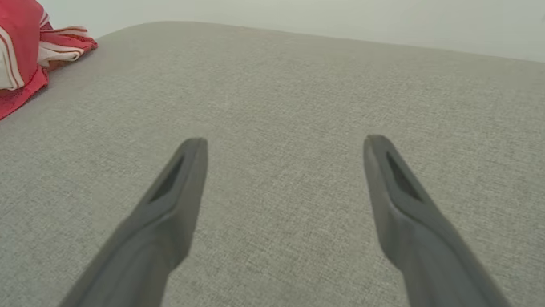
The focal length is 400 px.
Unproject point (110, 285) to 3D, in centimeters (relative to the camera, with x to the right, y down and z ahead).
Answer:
(-2.8, 2.3, 7.0)

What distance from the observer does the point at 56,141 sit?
33.3 centimetres

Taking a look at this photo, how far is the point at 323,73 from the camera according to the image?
1.157ft

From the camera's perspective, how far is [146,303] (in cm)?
7.4

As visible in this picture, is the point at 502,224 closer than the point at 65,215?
Yes

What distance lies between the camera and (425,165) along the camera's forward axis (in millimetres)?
229

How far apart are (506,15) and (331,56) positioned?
0.840ft

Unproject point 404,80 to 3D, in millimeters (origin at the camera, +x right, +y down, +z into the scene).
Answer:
(111, -61, 320)

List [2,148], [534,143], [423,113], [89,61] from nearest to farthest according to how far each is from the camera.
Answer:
[534,143], [423,113], [2,148], [89,61]

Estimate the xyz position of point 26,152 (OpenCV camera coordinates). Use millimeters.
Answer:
(-201, -1, 330)

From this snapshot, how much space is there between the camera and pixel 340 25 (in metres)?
0.597

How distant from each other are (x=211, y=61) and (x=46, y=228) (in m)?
0.228

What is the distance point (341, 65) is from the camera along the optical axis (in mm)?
362

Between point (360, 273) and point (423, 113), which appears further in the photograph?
point (423, 113)

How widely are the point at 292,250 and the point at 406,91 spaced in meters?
0.170

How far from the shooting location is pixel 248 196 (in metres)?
0.236

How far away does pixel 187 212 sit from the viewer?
0.302 ft

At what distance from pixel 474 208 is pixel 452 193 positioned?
0.014 metres

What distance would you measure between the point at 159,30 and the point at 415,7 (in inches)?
14.18

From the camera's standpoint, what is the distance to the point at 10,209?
28.0 centimetres

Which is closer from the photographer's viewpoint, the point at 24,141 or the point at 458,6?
the point at 24,141

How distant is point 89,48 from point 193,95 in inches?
9.77

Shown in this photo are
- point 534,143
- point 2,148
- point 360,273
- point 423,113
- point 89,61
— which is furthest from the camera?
point 89,61
